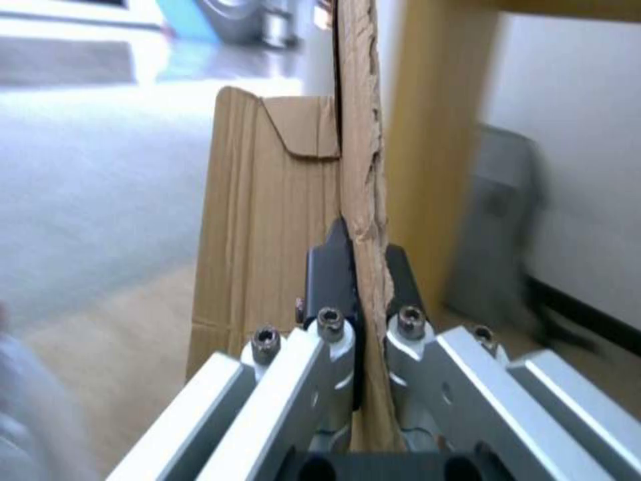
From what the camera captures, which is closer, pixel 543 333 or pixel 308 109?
pixel 308 109

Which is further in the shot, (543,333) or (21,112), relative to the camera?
(21,112)

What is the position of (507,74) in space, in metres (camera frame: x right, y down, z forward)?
(0.525, -0.352, 0.898)

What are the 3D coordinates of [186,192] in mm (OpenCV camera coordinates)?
(-523, -143, 1254)

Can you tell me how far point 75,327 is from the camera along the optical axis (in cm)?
69.8

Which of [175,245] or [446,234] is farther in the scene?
[175,245]

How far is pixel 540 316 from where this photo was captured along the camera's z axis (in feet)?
2.759

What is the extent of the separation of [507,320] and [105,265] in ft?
3.584

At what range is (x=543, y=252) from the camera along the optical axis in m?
0.929

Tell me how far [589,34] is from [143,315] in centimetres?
118.0

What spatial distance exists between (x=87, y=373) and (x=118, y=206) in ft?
2.010

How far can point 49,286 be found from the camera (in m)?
0.788

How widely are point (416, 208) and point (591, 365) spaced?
0.576 m

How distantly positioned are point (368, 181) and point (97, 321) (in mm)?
815

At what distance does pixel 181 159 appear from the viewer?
149.0 cm

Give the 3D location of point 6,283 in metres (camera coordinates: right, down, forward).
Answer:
(-0.765, 0.077, 0.779)

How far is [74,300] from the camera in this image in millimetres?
759

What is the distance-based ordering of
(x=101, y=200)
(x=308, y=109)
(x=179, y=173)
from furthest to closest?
1. (x=179, y=173)
2. (x=101, y=200)
3. (x=308, y=109)

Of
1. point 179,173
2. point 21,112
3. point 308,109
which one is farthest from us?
point 21,112

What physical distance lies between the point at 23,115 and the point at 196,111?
0.867m

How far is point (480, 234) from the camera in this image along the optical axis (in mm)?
828

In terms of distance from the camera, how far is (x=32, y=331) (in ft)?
2.226

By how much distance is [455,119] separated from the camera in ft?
2.071
